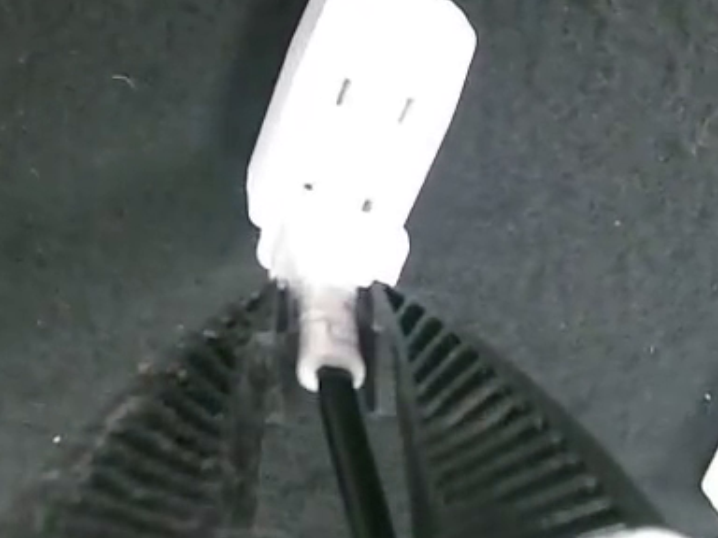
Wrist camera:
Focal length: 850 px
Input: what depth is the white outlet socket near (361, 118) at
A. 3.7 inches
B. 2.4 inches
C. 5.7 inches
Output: C
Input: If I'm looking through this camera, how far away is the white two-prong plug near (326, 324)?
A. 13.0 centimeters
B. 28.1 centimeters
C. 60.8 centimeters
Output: A
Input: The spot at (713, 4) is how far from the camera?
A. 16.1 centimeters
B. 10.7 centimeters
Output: A
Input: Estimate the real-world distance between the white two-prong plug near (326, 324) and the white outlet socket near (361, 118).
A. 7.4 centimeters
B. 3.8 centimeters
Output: B
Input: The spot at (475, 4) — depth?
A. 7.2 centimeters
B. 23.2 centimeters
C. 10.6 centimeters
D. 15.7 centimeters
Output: D
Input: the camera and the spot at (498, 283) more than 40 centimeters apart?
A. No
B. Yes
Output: A
